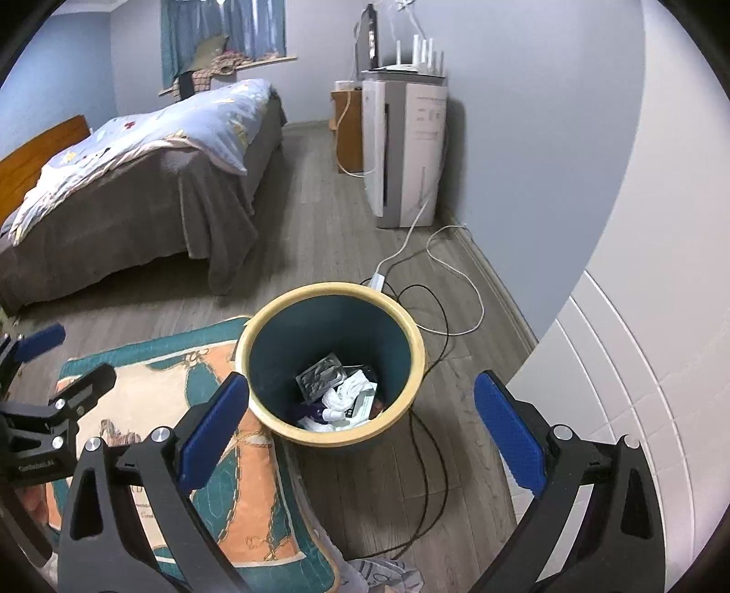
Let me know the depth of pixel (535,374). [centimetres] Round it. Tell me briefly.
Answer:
About 37 centimeters.
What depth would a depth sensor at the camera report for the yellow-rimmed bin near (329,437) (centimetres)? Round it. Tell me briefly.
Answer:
Estimated at 28 centimeters.
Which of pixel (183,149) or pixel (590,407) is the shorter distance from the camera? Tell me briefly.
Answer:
Pixel (590,407) is closer.
